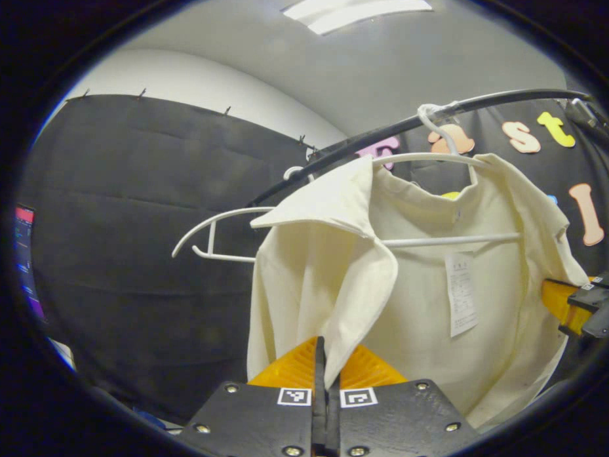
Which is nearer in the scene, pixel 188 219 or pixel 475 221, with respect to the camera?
pixel 475 221

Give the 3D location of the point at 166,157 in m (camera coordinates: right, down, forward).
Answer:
(-0.704, -0.401, 0.829)

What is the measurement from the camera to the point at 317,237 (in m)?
0.172

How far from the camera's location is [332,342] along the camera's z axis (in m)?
0.111

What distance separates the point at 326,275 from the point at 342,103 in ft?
8.505

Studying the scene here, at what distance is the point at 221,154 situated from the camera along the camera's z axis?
1066 millimetres

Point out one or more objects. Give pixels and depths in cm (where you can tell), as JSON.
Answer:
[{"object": "white hanger", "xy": [431, 158]}, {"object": "dark rail", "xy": [496, 99]}, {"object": "paper tag", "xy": [462, 294], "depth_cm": 17.5}, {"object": "shirt", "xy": [431, 300], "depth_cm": 18.0}]

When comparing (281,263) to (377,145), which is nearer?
(281,263)

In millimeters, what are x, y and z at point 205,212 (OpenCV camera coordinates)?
(-482, -90, 934)

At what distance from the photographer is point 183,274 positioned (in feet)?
2.623

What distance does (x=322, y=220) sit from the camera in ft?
0.447

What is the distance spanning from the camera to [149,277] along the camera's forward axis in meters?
0.687

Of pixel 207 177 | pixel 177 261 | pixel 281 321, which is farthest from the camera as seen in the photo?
pixel 207 177

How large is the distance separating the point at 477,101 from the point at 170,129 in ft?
4.163

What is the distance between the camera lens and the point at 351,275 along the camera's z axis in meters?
0.135

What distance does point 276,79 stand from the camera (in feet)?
5.630

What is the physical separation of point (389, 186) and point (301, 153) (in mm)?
1477

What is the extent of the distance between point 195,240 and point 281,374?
929 mm
